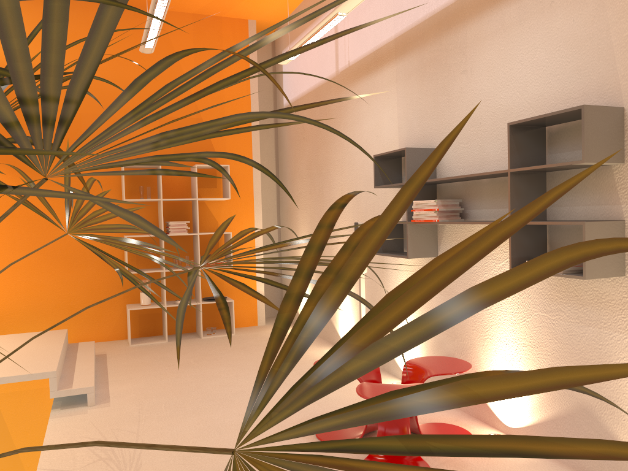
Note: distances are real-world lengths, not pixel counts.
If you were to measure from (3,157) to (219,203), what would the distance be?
2.37 metres

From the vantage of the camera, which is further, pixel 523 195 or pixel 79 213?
pixel 523 195

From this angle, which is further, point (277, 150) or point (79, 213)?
point (277, 150)

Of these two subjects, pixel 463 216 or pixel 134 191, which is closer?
pixel 463 216

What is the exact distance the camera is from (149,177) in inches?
252

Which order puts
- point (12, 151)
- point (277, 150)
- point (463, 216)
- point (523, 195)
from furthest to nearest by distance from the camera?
point (277, 150)
point (463, 216)
point (523, 195)
point (12, 151)

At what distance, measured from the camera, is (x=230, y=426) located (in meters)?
3.60

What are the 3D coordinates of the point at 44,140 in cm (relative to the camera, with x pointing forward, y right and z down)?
(83, -41, -15)

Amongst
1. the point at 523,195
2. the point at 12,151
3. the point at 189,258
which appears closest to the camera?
the point at 12,151

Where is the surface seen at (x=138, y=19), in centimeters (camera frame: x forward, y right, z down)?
(631, -204, -250)

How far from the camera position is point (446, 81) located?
378cm

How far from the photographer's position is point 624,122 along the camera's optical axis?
8.30 ft

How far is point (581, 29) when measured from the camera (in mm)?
2731

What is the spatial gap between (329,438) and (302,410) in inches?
21.8

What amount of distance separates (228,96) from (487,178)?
13.6 feet

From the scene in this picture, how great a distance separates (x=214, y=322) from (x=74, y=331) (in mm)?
1582

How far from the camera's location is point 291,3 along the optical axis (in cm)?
633

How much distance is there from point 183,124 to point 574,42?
4.75 metres

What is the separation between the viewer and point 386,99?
456 centimetres

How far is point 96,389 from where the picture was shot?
4.47 m

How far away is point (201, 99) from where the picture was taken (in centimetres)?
660

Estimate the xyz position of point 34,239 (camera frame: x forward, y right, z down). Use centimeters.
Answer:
(596, -307, 4)

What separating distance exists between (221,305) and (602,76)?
2.30m
